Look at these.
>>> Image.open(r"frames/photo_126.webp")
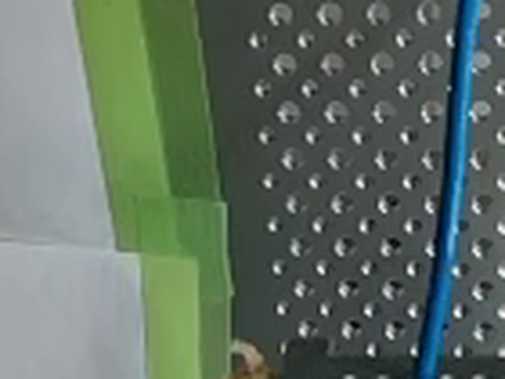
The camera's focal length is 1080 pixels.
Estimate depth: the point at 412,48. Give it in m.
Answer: 0.437 m.
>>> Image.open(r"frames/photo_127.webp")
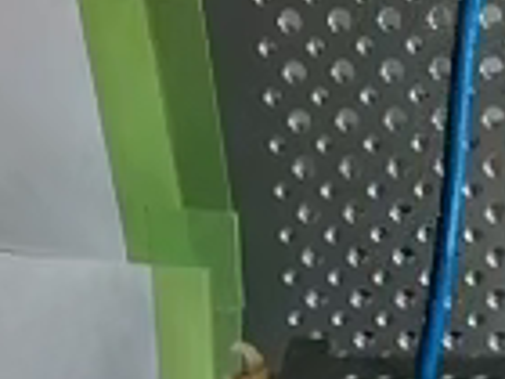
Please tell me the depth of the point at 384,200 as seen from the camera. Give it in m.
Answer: 0.454 m.
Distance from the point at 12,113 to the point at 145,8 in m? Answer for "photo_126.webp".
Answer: 0.078 m.
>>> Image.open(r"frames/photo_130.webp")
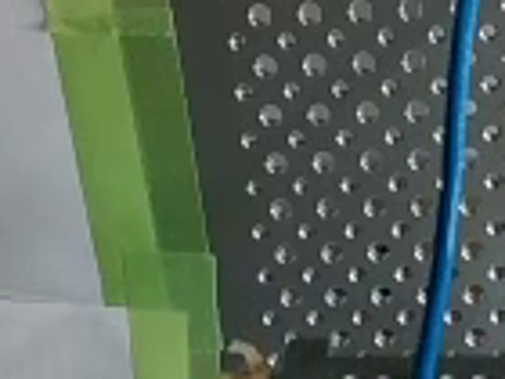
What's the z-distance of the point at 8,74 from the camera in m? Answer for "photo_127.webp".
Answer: 0.481 m.
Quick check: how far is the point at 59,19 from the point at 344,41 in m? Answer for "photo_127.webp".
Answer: 0.117 m.
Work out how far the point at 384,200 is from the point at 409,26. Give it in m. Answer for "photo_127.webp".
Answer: 0.073 m.
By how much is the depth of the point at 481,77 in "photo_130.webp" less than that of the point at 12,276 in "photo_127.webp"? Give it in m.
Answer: 0.091 m.
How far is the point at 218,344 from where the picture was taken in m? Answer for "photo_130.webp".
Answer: 0.488 m.
